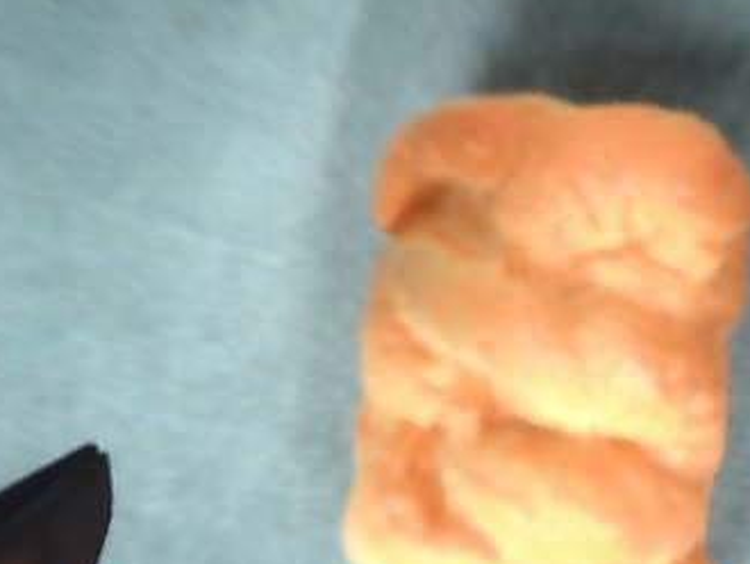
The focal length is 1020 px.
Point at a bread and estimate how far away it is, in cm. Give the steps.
Position in the image: (557, 301)
Edge pixels: (358, 425), (720, 460)
Apparent size = √((720 − 358)² + (460 − 425)²) = 364 px
True size ≈ 5.4 cm
Distance from the camera = focal length × true size / apparent size = 1020 × 5.4 / 364 = 15.1 cm
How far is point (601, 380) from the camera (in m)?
0.136
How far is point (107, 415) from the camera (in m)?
0.193
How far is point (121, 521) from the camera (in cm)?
19.7
